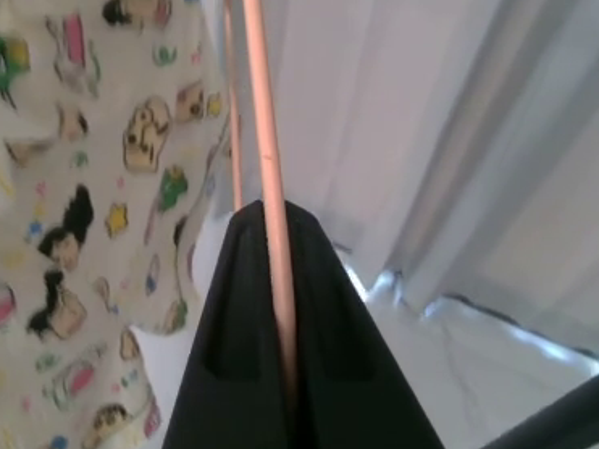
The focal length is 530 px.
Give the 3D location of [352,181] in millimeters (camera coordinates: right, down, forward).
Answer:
(117, -100, 1233)

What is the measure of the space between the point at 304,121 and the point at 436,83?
12.37 inches

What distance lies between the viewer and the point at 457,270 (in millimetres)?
1193

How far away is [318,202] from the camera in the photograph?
1.322 metres

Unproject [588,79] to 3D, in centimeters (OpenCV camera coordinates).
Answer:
(42.0, -21.3, 82.9)

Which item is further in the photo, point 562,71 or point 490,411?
point 490,411

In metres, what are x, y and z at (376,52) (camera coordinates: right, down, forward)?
(0.135, -0.310, 0.967)

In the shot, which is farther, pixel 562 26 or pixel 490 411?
pixel 490 411

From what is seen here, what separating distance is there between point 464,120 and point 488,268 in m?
0.422

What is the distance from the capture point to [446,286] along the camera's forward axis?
48.75 inches

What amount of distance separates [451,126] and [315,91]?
0.283 m

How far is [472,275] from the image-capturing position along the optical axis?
49.06 inches

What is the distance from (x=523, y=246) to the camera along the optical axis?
1136 mm

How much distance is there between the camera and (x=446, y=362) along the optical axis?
1228 millimetres

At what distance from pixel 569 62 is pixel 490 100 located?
12.1cm

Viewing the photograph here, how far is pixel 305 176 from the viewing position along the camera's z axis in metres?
1.282

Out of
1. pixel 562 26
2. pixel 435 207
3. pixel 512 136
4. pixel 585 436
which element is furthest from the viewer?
pixel 435 207

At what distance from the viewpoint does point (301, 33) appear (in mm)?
986

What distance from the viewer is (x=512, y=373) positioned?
124.3 centimetres

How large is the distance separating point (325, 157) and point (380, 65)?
0.914 feet

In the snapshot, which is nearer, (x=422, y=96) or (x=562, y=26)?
(x=562, y=26)

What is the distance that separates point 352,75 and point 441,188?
0.281 m

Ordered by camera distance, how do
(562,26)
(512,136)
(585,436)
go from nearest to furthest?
1. (585,436)
2. (562,26)
3. (512,136)
